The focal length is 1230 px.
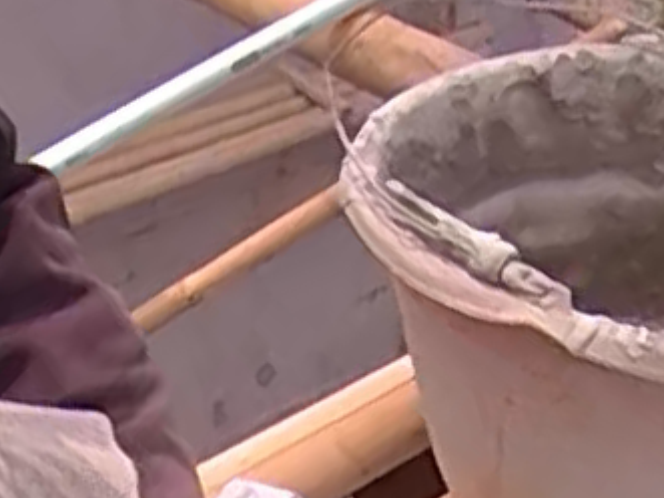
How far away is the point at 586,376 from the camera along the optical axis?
0.492m

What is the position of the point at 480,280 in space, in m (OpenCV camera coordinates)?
(0.061, 0.013, 0.502)

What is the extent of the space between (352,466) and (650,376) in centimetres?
29.8

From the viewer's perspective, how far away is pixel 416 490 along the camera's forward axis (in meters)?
0.724

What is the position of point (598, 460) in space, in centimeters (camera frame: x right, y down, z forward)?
(11.7, 9.3, 53.4)

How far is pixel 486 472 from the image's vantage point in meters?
0.599

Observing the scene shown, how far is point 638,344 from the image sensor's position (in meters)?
0.470

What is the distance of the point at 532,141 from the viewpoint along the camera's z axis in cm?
69.6

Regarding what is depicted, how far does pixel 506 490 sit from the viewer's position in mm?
590

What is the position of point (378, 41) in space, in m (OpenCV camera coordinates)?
(0.052, -0.232, 1.376)

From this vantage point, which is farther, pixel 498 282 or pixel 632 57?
pixel 632 57

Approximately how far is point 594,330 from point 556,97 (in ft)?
0.781

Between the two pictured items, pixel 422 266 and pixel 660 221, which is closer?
pixel 422 266

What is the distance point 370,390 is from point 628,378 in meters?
0.259

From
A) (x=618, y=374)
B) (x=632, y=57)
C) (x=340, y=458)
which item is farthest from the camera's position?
(x=340, y=458)

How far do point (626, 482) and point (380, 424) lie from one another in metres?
0.208

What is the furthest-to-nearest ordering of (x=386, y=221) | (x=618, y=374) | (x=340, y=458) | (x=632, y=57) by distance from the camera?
(x=340, y=458), (x=632, y=57), (x=386, y=221), (x=618, y=374)

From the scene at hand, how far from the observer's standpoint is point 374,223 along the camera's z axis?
550 mm

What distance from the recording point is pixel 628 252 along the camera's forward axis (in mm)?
721

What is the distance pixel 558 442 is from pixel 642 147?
0.235m

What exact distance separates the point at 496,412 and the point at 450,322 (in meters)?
0.049

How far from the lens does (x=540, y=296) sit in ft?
1.587

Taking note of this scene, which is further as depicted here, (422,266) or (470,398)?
(470,398)
